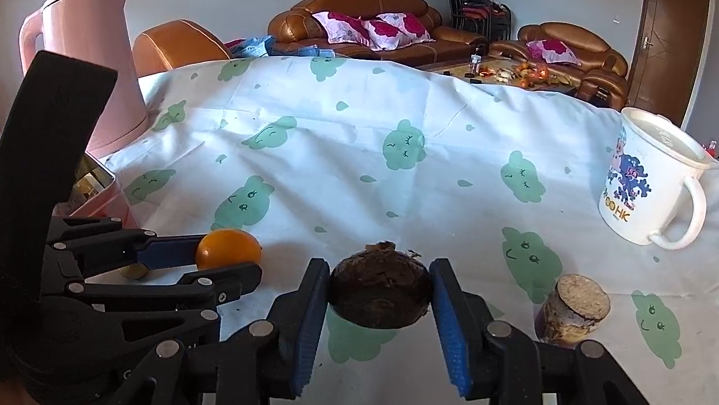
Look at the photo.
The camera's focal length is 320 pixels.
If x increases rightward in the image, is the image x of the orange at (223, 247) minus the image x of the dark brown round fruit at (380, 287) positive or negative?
Negative.
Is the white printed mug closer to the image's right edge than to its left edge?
Yes.
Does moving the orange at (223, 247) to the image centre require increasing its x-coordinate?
Yes.
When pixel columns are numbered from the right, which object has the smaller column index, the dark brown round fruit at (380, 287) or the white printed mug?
The white printed mug.
